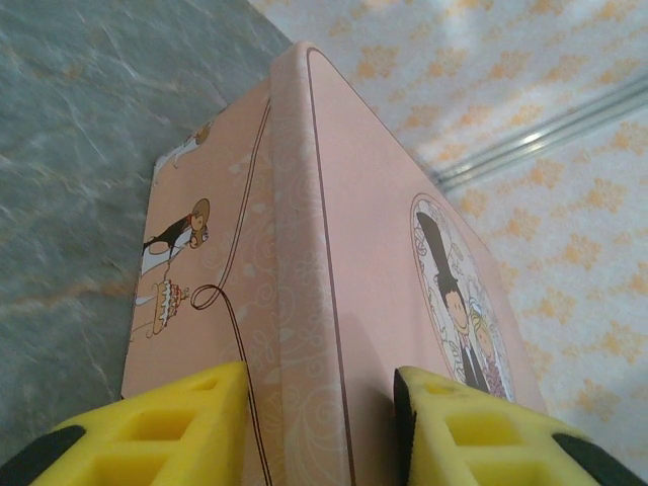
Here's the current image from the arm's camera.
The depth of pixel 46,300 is 12 cm.
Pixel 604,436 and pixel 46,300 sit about 71 cm from each other.
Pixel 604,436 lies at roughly 56 cm from the camera.
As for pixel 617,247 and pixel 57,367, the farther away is pixel 617,247.
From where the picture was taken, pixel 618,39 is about 50 cm away.
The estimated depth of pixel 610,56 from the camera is 53 cm.
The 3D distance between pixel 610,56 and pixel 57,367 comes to 69 cm.
